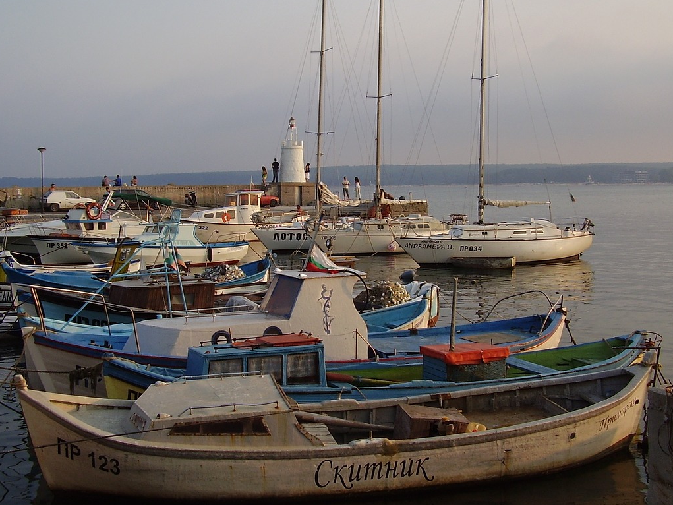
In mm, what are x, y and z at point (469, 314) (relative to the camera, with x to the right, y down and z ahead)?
(4774, 2230, 25515)

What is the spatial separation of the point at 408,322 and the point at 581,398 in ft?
20.6

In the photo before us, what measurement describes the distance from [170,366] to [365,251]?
28.7 m

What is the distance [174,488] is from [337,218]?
3484 cm

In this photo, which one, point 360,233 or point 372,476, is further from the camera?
point 360,233

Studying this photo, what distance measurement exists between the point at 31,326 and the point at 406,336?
7702 millimetres

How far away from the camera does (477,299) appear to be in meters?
28.7

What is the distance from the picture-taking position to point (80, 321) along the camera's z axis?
57.9 feet

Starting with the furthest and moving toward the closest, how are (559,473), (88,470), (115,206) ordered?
1. (115,206)
2. (559,473)
3. (88,470)

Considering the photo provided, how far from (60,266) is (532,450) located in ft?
75.3

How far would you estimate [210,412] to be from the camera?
9.33m

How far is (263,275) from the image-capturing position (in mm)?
23935

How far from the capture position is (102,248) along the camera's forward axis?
31994 millimetres

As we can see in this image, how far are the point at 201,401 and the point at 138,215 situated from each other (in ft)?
114

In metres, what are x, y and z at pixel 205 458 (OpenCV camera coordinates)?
(-1.66, 2.61, 9.13)

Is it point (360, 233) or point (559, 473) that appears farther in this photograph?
point (360, 233)

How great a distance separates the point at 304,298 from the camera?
42.8 ft

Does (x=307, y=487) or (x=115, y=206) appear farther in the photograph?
(x=115, y=206)

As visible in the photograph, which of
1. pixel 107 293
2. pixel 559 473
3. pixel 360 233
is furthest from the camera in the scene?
pixel 360 233

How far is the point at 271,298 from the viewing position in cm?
1369

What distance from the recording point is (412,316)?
59.6ft

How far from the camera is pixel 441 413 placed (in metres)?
10.6

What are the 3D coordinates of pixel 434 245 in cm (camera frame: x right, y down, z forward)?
(510, -36, 3710)
